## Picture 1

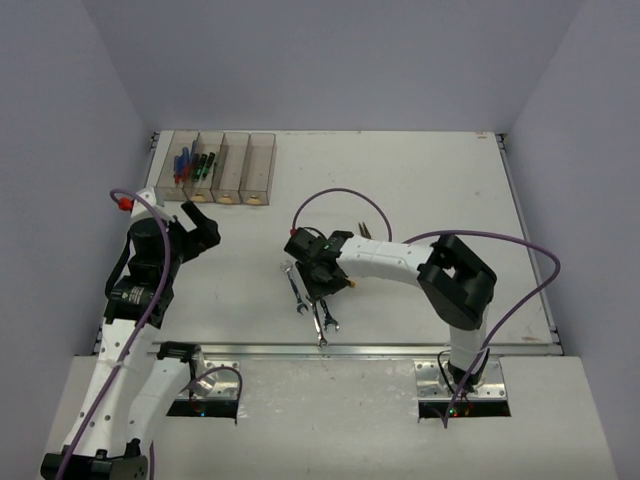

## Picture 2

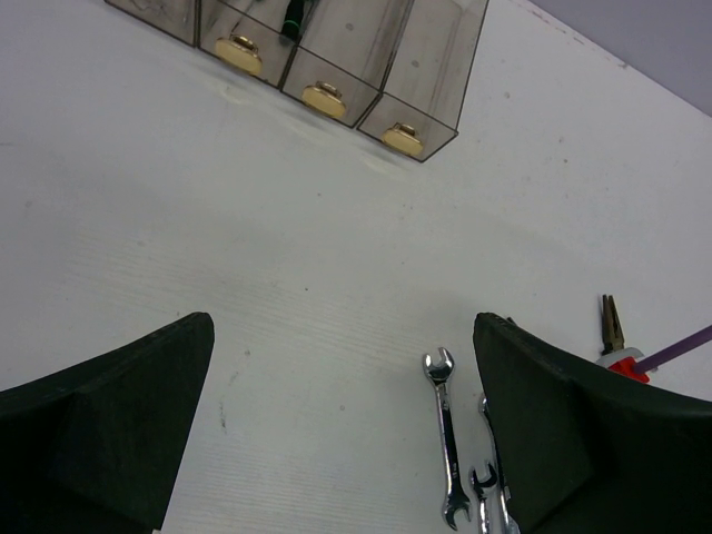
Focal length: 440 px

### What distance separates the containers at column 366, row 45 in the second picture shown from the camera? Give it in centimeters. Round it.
45

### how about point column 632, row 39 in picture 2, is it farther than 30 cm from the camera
Yes

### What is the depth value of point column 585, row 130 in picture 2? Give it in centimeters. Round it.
55

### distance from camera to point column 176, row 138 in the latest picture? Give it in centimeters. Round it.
36

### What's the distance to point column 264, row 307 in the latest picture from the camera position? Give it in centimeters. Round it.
36

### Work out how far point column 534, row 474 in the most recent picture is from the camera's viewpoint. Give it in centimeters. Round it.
10

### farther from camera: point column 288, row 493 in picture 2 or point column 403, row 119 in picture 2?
point column 403, row 119 in picture 2

